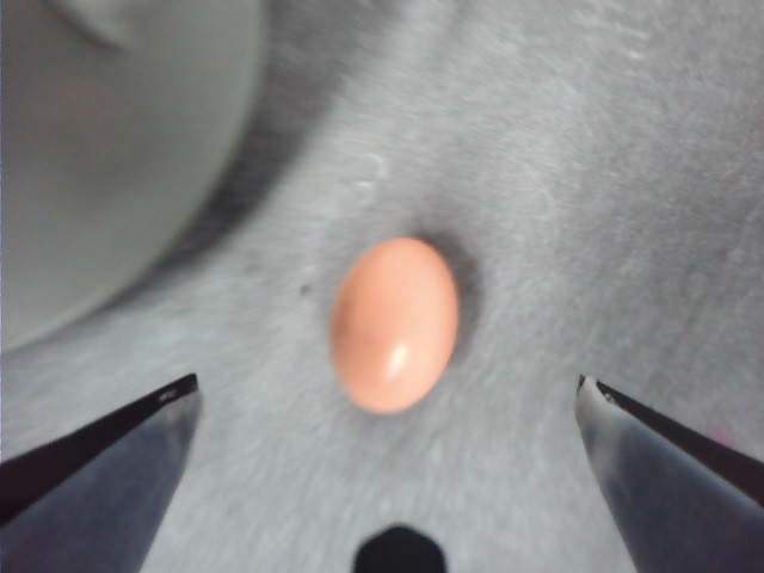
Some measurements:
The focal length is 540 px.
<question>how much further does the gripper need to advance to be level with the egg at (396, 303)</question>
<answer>4.5 cm</answer>
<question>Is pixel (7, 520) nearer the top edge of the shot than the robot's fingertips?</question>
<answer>no</answer>
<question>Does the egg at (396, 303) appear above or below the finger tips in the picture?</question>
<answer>above</answer>
